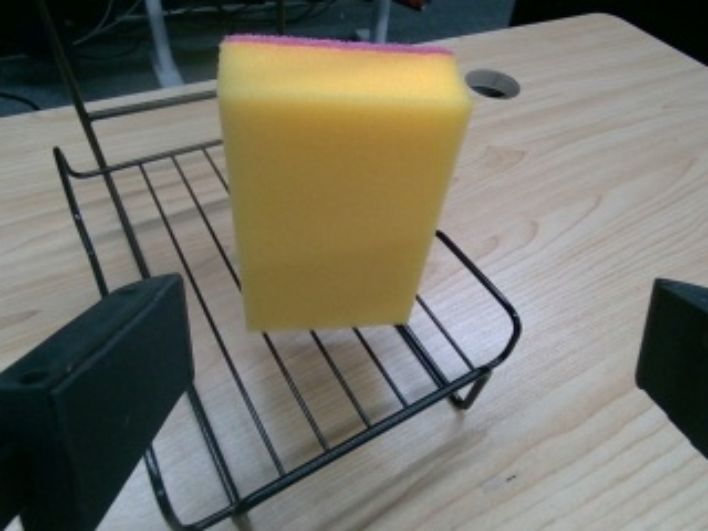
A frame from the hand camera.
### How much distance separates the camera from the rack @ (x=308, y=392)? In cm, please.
roughly 22.4 cm

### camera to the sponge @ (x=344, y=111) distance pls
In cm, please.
roughly 13.0 cm

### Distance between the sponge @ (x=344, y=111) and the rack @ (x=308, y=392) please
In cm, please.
roughly 13.9 cm

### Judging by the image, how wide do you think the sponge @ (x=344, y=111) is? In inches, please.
roughly 2.6 in

